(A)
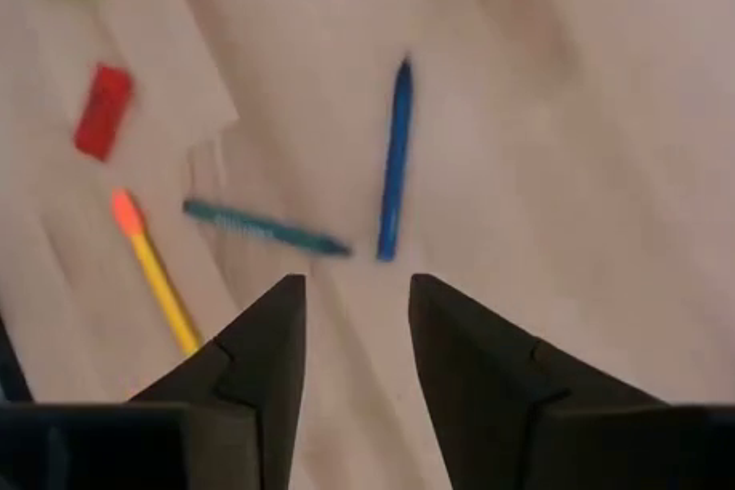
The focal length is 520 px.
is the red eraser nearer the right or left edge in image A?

left

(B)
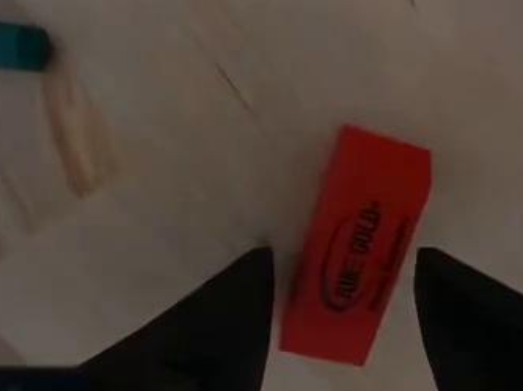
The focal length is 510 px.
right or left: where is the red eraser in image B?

right

